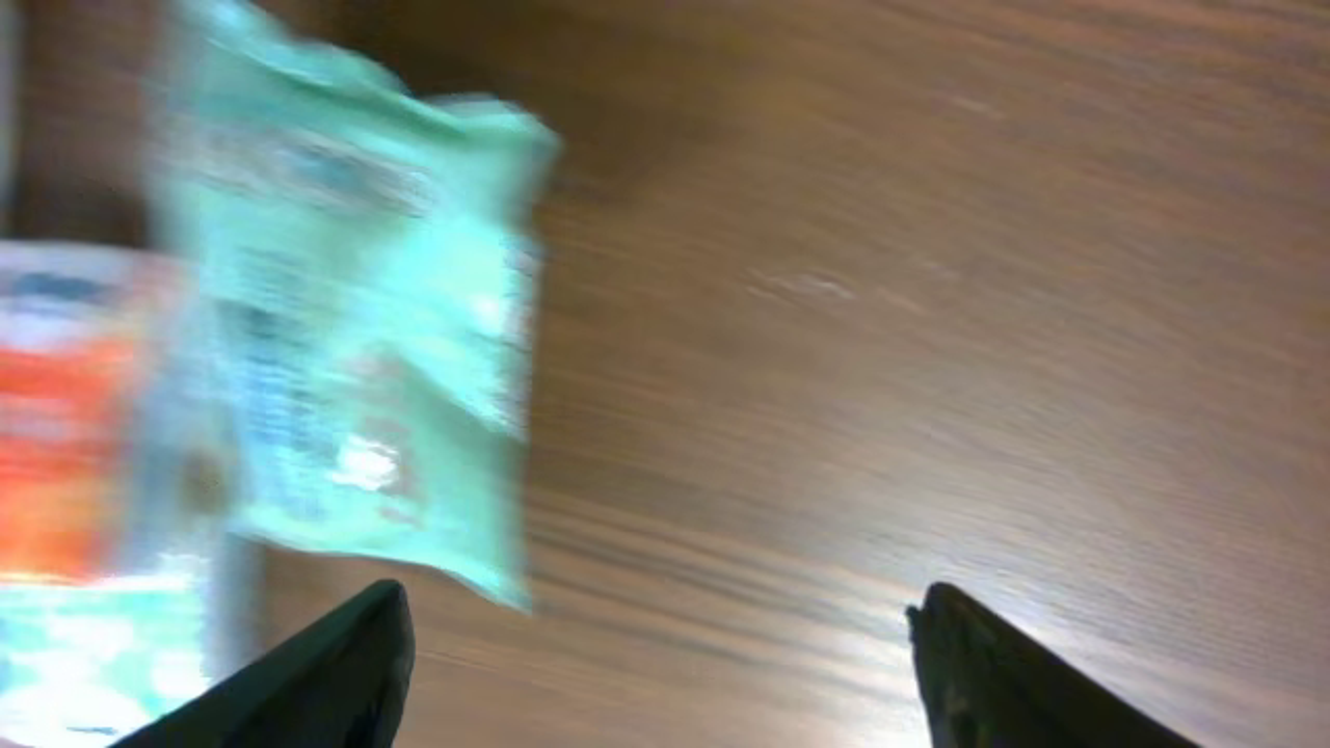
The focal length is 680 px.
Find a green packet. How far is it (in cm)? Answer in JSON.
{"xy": [343, 194], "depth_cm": 12.9}
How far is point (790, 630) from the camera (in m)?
0.187
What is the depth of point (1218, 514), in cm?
17.1
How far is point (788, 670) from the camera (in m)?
0.191
